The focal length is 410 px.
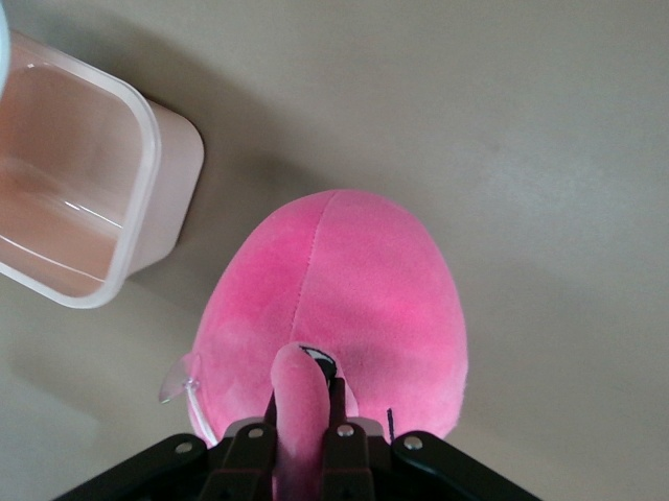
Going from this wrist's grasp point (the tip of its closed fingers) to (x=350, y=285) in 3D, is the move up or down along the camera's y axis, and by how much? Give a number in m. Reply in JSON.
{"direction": "up", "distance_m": 0.045}

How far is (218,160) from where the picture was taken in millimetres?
504

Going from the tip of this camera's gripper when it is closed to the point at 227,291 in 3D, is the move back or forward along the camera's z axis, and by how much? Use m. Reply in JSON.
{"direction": "forward", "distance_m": 0.030}

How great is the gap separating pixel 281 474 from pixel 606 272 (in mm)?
449

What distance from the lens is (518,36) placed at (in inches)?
16.13

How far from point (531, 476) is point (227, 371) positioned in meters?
0.492

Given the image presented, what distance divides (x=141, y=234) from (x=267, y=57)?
9.68 inches

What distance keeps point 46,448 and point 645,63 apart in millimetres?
974

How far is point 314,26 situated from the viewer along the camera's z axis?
0.451 metres

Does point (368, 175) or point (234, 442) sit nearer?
point (234, 442)

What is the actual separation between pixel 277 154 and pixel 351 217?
1.016 feet

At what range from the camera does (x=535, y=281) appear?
0.452m

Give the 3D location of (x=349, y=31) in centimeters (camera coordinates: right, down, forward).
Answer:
(1.4, -24.4, 44.4)

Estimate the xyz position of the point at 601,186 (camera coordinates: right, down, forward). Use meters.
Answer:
(0.277, -0.069, 0.420)

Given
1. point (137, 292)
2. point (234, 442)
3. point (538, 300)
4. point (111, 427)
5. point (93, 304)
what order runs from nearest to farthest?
1. point (234, 442)
2. point (93, 304)
3. point (538, 300)
4. point (137, 292)
5. point (111, 427)

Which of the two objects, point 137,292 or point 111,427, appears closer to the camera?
point 137,292

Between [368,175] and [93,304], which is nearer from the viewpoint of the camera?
[93,304]

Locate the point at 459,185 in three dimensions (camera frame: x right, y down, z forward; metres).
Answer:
(0.136, -0.075, 0.450)

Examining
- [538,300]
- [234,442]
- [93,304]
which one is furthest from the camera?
[538,300]

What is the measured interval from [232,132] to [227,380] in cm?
39.0

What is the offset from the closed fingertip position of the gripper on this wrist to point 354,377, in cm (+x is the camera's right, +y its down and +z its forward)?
(1.8, -0.9, 0.1)

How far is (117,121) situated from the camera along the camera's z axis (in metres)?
0.516

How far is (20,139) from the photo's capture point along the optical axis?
21.54 inches

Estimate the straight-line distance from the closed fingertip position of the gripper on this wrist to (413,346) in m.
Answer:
0.051

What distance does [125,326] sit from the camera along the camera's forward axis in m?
0.584

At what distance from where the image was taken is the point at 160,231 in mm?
458

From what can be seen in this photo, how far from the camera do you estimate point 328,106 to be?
0.464 metres
